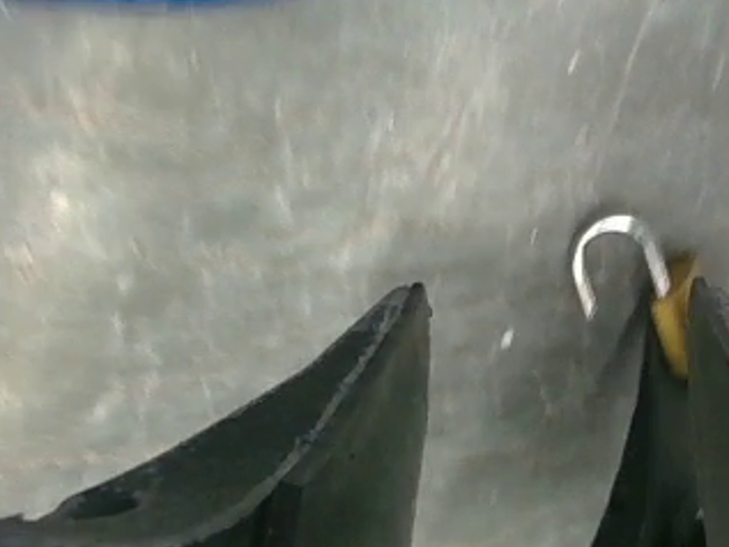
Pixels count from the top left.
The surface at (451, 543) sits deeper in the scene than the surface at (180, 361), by 8 cm.
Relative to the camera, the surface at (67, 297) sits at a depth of 27 cm.
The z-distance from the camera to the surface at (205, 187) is 27 cm.
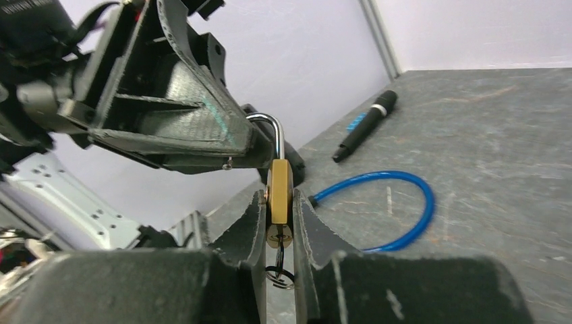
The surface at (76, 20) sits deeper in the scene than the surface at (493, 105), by 9 cm.
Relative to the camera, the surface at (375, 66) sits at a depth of 88 cm.
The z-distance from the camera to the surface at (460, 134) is 50 cm.
